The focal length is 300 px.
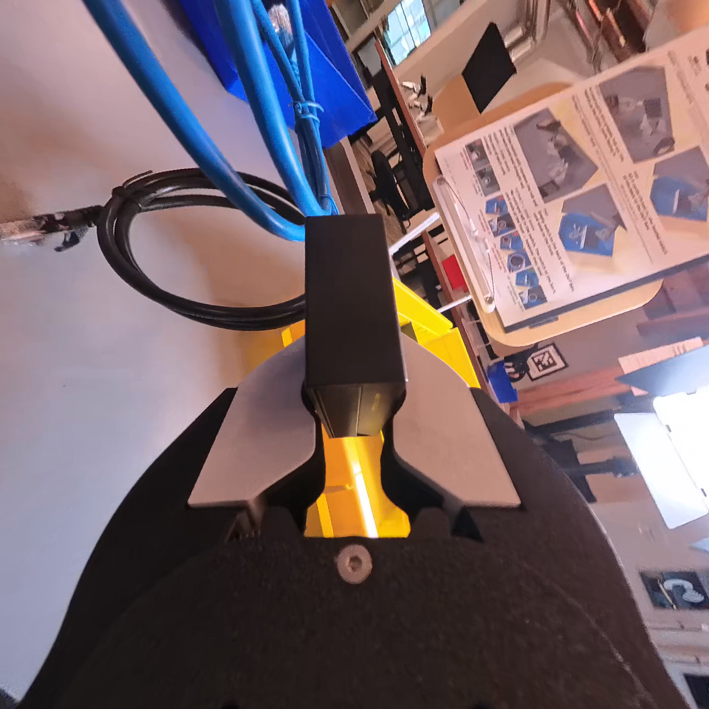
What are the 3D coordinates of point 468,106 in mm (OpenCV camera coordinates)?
(669, -1461, 1753)

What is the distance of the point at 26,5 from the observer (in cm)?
17.3

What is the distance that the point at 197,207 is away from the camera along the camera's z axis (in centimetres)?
23.0

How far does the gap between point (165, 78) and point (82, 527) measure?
15.5cm

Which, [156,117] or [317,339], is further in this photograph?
[156,117]

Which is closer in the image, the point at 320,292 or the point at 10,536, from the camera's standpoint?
the point at 320,292

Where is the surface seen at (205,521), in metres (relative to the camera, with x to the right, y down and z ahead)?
(-0.030, 0.033, 0.059)

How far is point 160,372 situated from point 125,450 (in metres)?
0.043

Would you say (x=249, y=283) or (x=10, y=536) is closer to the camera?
(x=10, y=536)

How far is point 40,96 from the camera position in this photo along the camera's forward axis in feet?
0.535

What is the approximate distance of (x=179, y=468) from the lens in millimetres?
69

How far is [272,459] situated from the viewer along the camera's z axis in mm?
72

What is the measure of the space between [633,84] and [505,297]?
328 millimetres

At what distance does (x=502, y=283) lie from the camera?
0.429 m

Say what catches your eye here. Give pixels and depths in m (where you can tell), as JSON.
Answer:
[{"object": "blue bin", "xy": [337, 96], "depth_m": 0.410}, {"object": "black box-shaped switch", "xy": [349, 303], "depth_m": 0.075}, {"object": "yellow bin", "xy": [433, 330], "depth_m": 0.404}, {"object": "black cord", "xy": [161, 268]}, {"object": "blue cord", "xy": [211, 149]}]

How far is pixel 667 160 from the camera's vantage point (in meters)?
0.398

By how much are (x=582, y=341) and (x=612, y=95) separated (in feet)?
12.169

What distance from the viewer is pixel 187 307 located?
0.416 feet
